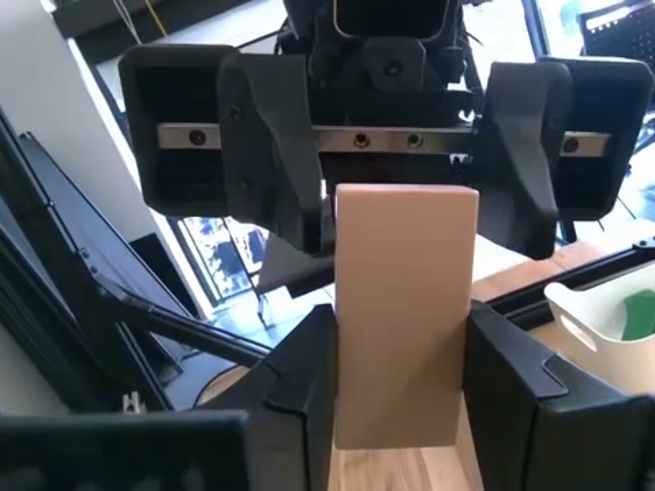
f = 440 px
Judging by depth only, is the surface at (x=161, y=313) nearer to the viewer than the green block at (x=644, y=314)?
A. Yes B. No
B
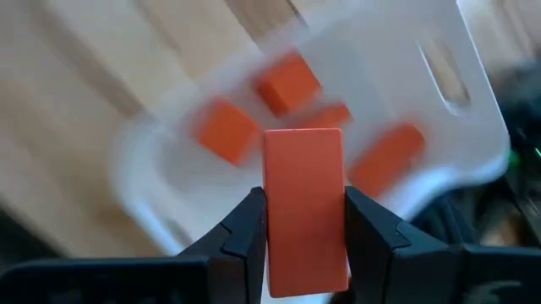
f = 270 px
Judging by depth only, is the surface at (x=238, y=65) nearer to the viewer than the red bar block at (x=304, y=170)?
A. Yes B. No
B
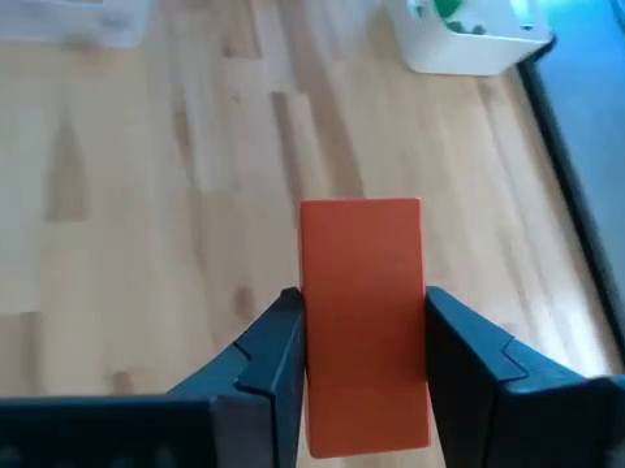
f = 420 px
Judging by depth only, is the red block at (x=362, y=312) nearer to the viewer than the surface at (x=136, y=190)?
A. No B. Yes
B
